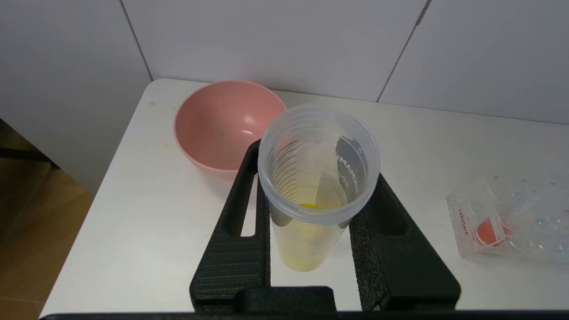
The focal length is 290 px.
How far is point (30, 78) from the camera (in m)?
0.540
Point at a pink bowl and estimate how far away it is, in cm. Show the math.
Location: (226, 114)
Opposite edges: (191, 162), (251, 82)
Span in the image = sqrt((251 - 191)^2 + (162 - 82)^2) = 100 px
Actual span: about 14.0 cm
Distance = focal length * actual span / span in the image = 290 * 14.0 / 100 = 40.6 cm
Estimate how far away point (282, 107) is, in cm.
39.4
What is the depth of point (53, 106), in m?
0.610
